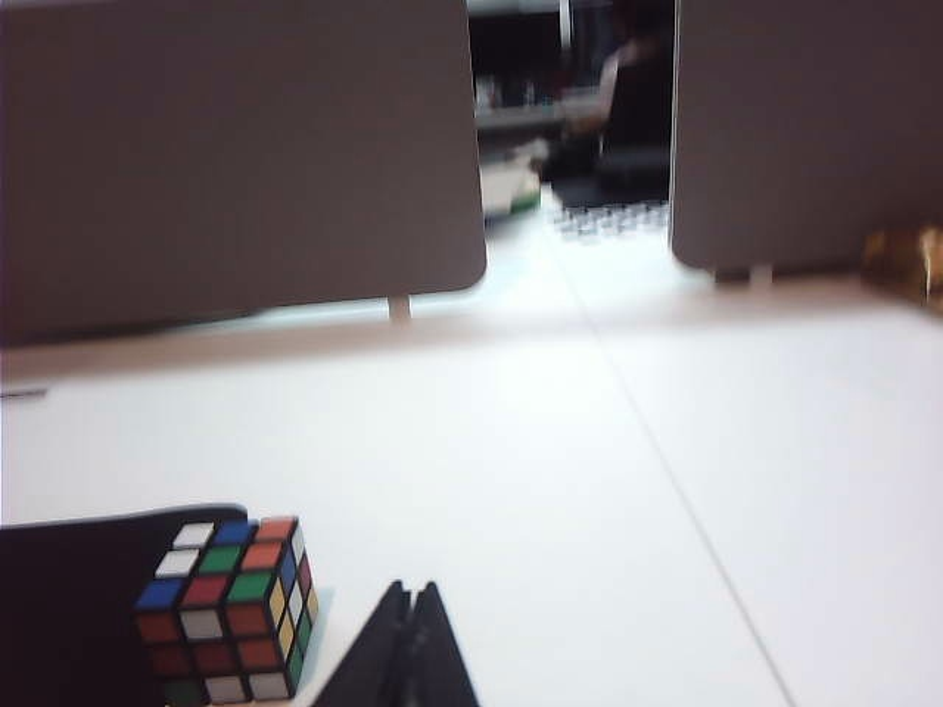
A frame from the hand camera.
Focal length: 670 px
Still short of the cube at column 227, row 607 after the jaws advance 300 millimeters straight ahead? No.
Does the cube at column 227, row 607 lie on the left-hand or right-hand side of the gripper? Left.
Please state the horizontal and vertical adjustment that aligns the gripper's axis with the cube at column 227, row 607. 96 millimeters to the left, then 151 millimeters down.
